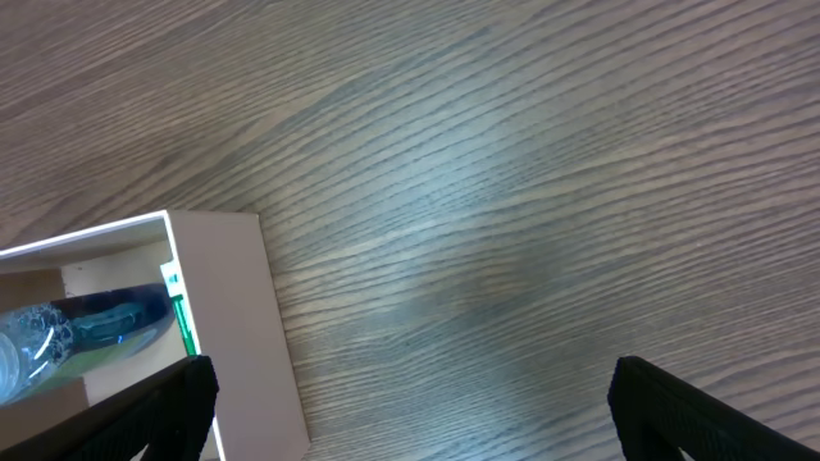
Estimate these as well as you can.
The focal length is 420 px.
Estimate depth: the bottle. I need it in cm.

24.7 centimeters

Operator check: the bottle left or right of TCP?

left

